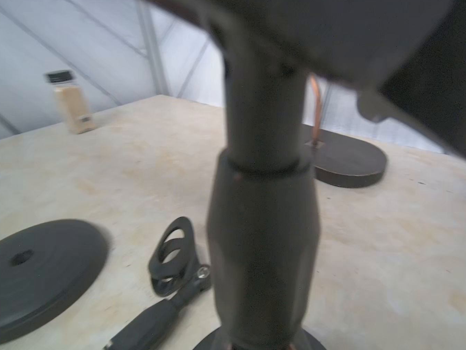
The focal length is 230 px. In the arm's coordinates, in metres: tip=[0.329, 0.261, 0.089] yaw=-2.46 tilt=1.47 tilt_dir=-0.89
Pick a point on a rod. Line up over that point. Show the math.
Rod: at (139, 335)
Going straight down, the gripper lands: below the picture
Error right in the picture ≈ -0.079 m
Error up in the picture ≈ 0.022 m
Picture right, in the arm's axes = (cos(yaw), sin(yaw)) = (cos(-2.46), sin(-2.46)) = (-0.777, -0.630)
Picture up, in the arm's axes = (-sin(yaw), cos(yaw)) = (0.630, -0.777)
Move = error right × picture right + error up × picture up = -0.079 × (-0.777, -0.630) + 0.022 × (0.630, -0.777) = (0.075, 0.033) m
Target = tip + move = (0.329, 0.261) + (0.075, 0.033) = (0.404, 0.294) m
Distance to move = √(0.075² + 0.033²) = 0.082 m
Lined up already (within 0.02 m)? 0.082 ≥ 0.02, so no
